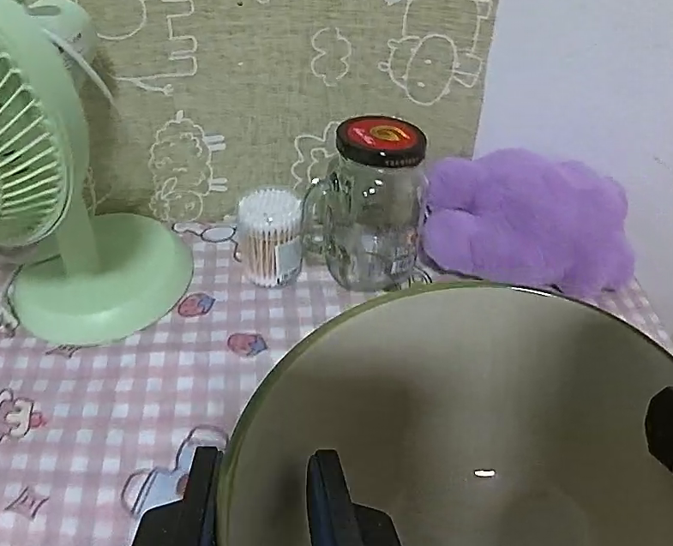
Which is at less depth: the empty green bowl at (472, 414) or pixel (153, 460)? Answer: The empty green bowl at (472, 414), I think.
the depth at pixel (188, 362)? Roughly is fine. Answer: I'd estimate 40 cm.
From the camera, how far is pixel (72, 454)? Roughly is fine. Answer: Estimated at 32 cm.
Looking at this photo, what's the depth of pixel (51, 452)? Roughly is fine. Answer: It's 32 cm away.
Is pixel (423, 322) at a shallower depth than pixel (225, 158)? Yes or no? Answer: yes
Estimate the distance from the camera to pixel (463, 168). Roughly is fine. Answer: 48 cm from the camera.
Checking: how far is pixel (188, 362) from pixel (423, 322)? Roughly is fine. Answer: Around 30 cm.
